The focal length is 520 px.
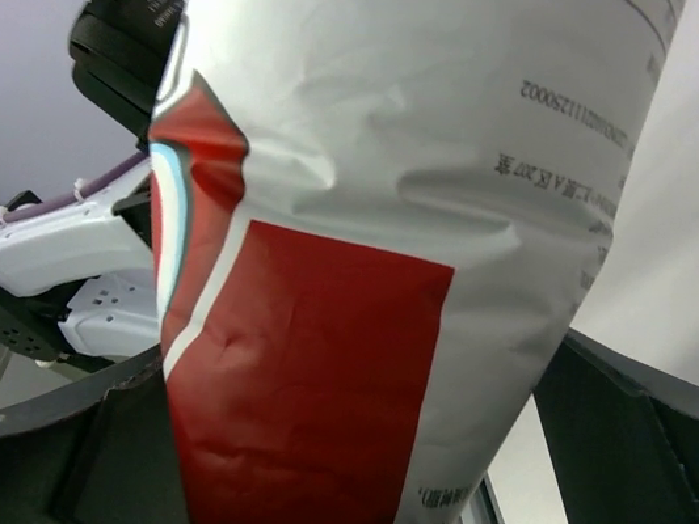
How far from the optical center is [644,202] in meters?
0.41

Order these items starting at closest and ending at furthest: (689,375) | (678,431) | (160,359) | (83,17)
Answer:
1. (678,431)
2. (160,359)
3. (83,17)
4. (689,375)

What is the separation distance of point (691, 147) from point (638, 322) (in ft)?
0.55

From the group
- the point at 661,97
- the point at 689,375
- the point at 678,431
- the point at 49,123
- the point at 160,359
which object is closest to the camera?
the point at 678,431

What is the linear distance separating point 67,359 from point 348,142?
47.3 centimetres

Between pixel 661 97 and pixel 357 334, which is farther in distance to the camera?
pixel 661 97

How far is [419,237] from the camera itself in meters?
0.08

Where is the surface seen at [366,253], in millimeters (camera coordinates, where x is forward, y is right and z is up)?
(80, 3, 1)

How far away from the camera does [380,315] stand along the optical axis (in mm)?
82

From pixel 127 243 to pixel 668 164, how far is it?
42.2cm

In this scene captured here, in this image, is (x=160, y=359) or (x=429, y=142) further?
(x=160, y=359)

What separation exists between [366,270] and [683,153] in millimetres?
432

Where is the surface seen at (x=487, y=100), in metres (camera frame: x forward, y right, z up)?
(0.076, 0.021, 0.025)

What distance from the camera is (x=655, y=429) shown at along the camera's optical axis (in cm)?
7.7

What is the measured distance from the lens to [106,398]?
9.0 cm

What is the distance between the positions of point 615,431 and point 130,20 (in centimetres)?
25.6

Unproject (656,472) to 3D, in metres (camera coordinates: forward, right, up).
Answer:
(0.077, 0.048, -0.033)

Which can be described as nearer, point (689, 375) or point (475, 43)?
point (475, 43)

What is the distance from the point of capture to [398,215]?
7.9 centimetres

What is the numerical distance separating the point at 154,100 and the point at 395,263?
0.22 meters

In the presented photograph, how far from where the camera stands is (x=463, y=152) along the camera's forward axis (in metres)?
0.08

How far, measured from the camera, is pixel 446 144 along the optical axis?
7.7cm

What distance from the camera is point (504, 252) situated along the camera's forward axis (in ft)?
0.27
